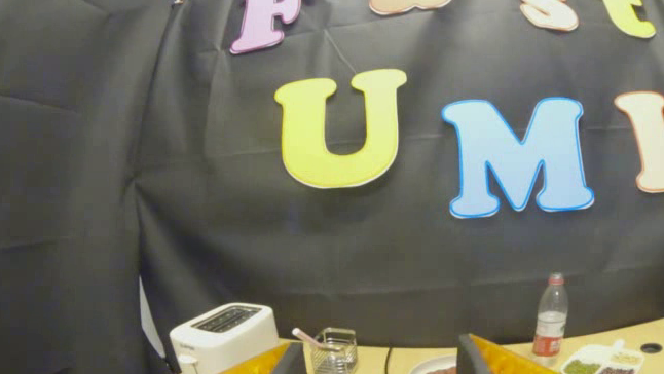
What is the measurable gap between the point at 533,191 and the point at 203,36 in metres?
1.234

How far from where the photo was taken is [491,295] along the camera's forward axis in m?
0.685

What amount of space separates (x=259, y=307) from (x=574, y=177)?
83.3 cm

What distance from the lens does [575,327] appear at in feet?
1.920

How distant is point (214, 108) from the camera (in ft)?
3.165

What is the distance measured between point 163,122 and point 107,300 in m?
0.665

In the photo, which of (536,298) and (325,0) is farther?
(325,0)

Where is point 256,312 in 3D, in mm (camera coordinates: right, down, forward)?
(-170, 303, 648)

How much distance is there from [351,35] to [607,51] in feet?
2.618

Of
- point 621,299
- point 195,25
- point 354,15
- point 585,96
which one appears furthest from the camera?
point 195,25

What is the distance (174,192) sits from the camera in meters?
0.948

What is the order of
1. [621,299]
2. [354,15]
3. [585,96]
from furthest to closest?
1. [354,15]
2. [585,96]
3. [621,299]

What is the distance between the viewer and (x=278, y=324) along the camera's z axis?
2.763ft

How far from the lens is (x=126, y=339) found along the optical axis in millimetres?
750

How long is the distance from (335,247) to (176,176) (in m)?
0.562

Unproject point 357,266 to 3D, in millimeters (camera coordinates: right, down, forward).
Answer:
(60, 225, 793)

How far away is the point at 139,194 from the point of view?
96.9 centimetres

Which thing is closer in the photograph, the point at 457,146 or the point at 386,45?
the point at 457,146

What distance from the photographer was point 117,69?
35.52 inches

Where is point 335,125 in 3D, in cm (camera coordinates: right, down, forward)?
(0.7, -18.4, 85.5)

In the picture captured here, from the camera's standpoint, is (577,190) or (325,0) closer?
(577,190)

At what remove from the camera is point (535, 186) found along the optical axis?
68.8 cm

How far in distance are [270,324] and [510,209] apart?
2.067 ft
